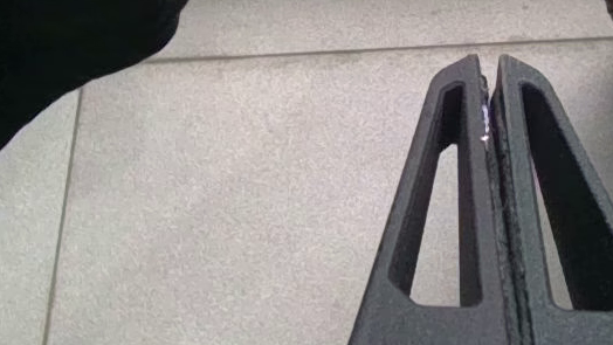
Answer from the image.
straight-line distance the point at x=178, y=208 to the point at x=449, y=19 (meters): 0.332
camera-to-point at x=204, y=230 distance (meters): 0.756
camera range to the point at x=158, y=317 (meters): 0.741
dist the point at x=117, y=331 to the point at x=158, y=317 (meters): 0.039
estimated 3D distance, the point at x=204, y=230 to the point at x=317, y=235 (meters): 0.110
